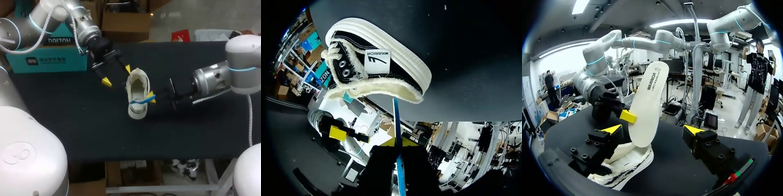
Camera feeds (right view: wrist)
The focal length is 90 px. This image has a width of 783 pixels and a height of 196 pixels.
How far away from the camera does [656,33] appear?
0.496 m

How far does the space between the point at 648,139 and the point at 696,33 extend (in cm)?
106.0

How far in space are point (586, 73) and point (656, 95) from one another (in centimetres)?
31.4

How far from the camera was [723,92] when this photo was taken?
1.539m

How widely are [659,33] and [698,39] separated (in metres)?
0.545

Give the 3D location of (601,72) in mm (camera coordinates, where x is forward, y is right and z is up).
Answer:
(320, -228, 101)

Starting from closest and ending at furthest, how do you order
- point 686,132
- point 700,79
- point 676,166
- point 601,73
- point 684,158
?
point 686,132 < point 676,166 < point 684,158 < point 601,73 < point 700,79

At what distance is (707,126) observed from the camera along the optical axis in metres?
0.810

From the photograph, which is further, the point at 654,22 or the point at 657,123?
the point at 654,22

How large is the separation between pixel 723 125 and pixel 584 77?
1.918 metres

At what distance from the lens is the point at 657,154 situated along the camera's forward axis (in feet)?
0.749

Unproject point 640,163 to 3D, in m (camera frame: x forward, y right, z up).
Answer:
(0.160, -0.030, -0.164)

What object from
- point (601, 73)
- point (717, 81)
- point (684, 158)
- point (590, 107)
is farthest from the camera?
point (717, 81)

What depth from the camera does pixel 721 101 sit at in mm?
1919

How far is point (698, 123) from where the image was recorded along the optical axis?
107.3 cm

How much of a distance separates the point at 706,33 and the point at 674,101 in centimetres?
463.3

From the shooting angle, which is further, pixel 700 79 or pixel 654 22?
pixel 654 22

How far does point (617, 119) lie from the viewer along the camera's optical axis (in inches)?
16.03

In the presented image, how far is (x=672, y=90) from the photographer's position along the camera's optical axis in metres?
2.912

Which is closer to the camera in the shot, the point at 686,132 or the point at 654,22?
the point at 686,132

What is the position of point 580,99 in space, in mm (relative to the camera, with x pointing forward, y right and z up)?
(1023, -1170, -49)

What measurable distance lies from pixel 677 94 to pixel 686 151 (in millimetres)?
2413

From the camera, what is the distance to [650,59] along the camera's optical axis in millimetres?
6545
